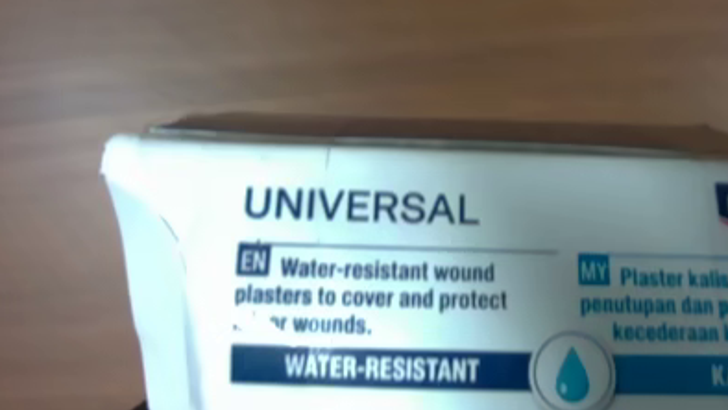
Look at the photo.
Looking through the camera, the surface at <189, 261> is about 2.6 inches away.
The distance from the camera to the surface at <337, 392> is 2.6 inches.
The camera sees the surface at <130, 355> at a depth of 11.4 inches.
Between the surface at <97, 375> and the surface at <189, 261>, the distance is 10.0 inches.
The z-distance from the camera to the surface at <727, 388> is 2.3 inches.
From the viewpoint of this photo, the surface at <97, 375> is 11.5 inches away.
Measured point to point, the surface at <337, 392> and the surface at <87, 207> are 10.0 inches apart.
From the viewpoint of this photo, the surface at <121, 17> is 11.2 inches away.
